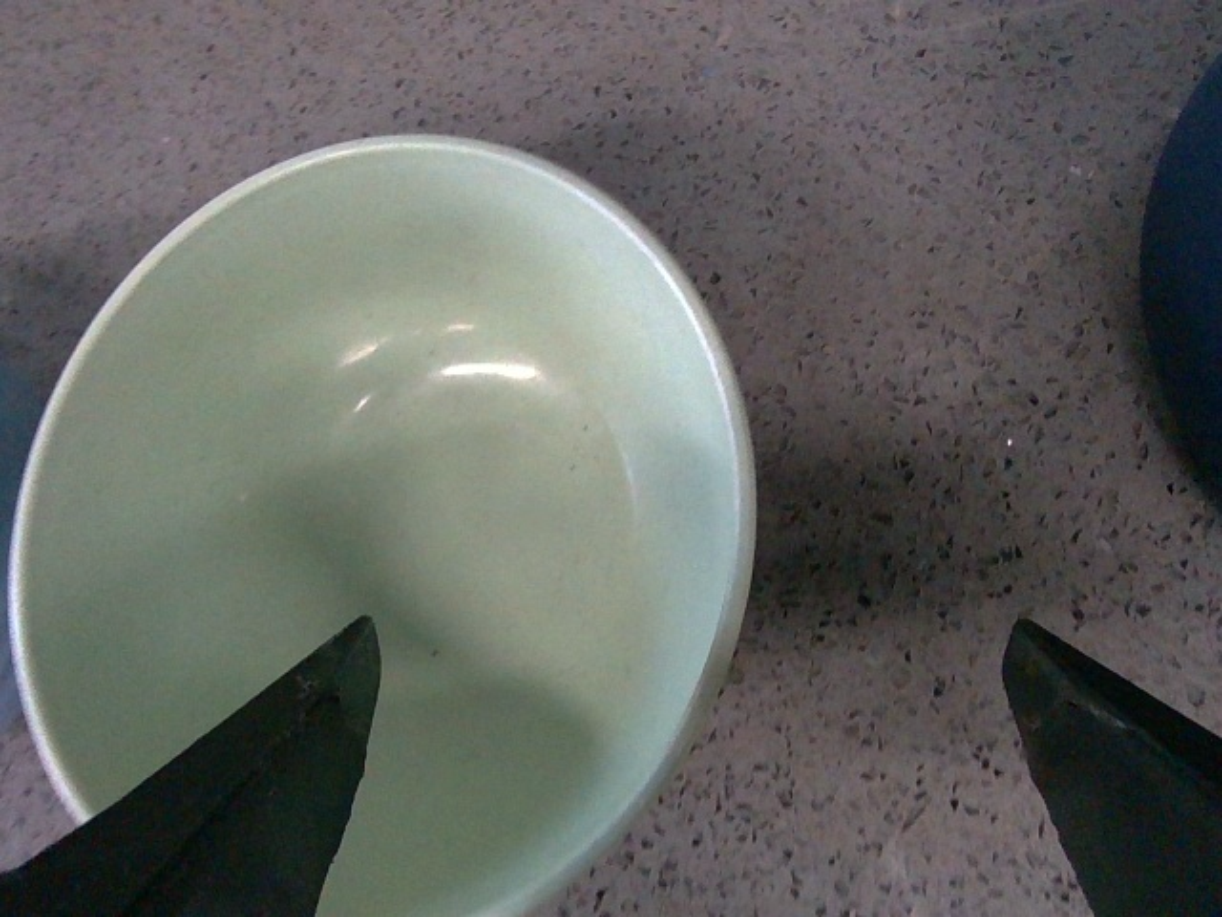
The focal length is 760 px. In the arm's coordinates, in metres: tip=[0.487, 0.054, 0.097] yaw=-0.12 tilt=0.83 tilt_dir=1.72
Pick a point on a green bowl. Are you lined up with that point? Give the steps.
Green bowl: pixel (409, 386)
Where the gripper would land if it went straight down: (677, 639)
Gap right in the image ≈ -0.068 m
Gap up in the image ≈ 0.057 m
Image right, in the arm's axes = (cos(yaw), sin(yaw)) = (cos(-0.12), sin(-0.12)) = (0.993, -0.120)
Image up, in the arm's axes = (-sin(yaw), cos(yaw)) = (0.120, 0.993)
Move = gap right × image right + gap up × image up = -0.068 × (0.993, -0.120) + 0.057 × (0.120, 0.993) = (-0.061, 0.065) m
New position = tip + move = (0.487, 0.054) + (-0.061, 0.065) = (0.426, 0.119) m
Distance to move = √((-0.061)² + 0.065²) = 0.089 m
Lined up (within 0.02 m)? 0.089 ≥ 0.02, so no
